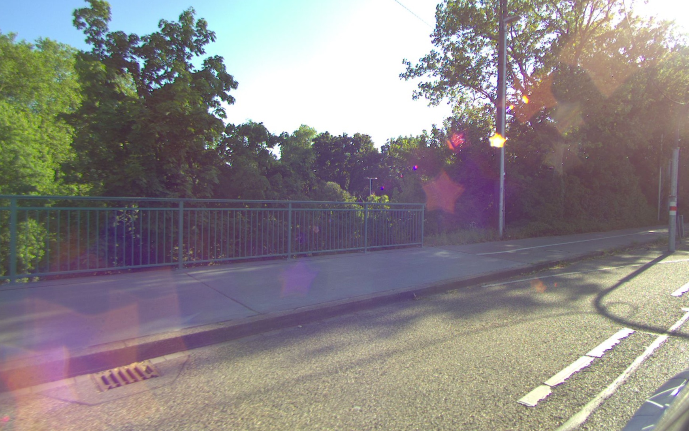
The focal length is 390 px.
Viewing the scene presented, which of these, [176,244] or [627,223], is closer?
[176,244]

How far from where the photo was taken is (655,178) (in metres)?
41.7

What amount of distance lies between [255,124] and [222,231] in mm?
3295

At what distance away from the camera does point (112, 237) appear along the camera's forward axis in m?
7.64

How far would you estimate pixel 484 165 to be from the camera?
59.0 feet

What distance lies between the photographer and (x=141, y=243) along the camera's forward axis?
8530 mm

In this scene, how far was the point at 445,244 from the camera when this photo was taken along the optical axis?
12883 mm

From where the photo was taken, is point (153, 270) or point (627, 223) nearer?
point (153, 270)

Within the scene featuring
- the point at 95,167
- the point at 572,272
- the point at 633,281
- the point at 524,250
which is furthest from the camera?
the point at 524,250

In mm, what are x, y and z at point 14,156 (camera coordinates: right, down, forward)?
(-18762, -3215, 22176)

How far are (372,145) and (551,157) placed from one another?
42.4 metres

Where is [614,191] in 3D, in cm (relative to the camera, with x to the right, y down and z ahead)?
(1763, -150, 2559)

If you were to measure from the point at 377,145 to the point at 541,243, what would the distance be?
159 feet

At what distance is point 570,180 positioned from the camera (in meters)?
21.8

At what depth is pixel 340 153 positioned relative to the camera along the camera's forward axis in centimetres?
6542

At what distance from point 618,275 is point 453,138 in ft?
36.7

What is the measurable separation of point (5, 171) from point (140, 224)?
69.1 feet

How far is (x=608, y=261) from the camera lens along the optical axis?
10926mm

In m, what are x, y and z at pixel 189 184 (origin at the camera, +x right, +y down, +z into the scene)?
(-3.74, -0.71, 9.45)

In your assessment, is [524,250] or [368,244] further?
[524,250]

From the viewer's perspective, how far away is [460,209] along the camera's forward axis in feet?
62.2

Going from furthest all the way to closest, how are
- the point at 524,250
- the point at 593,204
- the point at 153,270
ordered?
the point at 593,204 → the point at 524,250 → the point at 153,270

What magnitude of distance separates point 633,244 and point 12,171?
106ft
